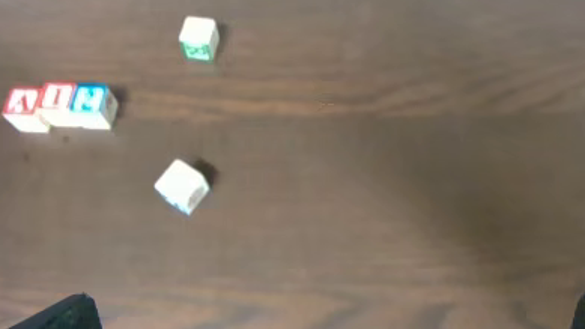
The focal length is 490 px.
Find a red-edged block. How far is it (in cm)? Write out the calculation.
Position in the image: (21, 110)
Opposite edges: (26, 87), (26, 131)
Apparent size = 131 − 87 = 44 px
Actual size ≈ 4.1 cm
Distance from the camera = focal length × actual size ÷ apparent size = 490 × 4.1 ÷ 44 = 45.7 cm
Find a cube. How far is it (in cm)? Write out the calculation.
Position in the image: (181, 185)
Opposite edges: (165, 171), (201, 201)
Apparent size = √((201 − 165)² + (201 − 171)²) = 47 px
Actual size ≈ 3.9 cm
Distance from the camera = focal length × actual size ÷ apparent size = 490 × 3.9 ÷ 47 = 40.7 cm
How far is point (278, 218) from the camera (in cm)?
43.1
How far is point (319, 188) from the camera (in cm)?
44.4
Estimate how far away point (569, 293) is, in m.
0.403
